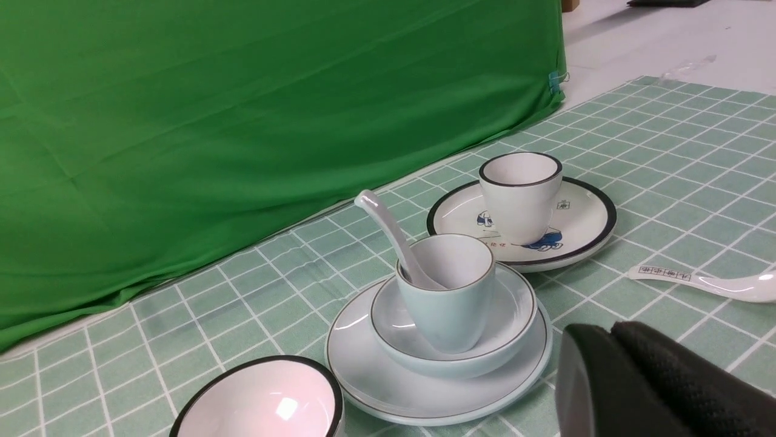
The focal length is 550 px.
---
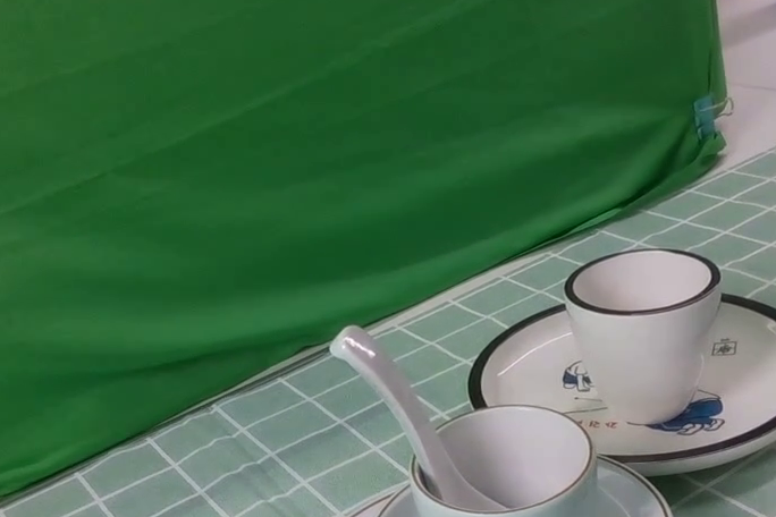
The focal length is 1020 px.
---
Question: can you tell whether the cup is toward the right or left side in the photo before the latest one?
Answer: Right.

